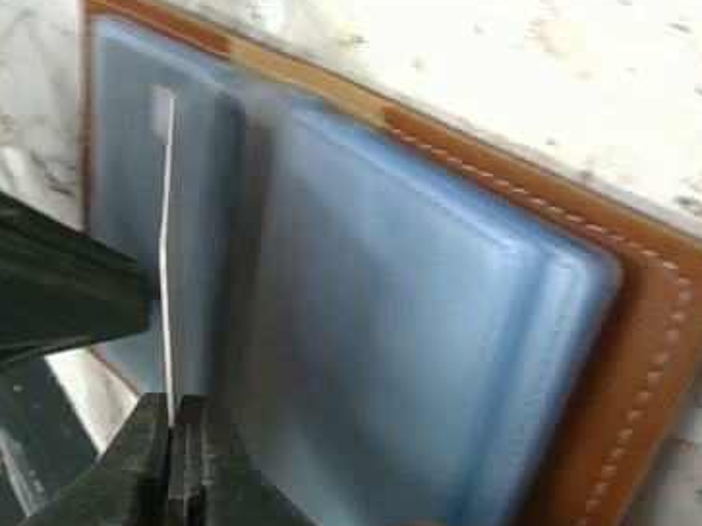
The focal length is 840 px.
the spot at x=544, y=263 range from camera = 11.0 centimetres.
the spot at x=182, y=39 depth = 17.2 centimetres.
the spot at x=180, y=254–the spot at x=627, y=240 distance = 9.6 centimetres.
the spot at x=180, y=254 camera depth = 17.5 centimetres.
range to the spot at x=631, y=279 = 10.9 centimetres.
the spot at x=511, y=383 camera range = 11.7 centimetres.
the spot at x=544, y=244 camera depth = 11.0 centimetres.
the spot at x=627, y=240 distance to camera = 10.9 centimetres.
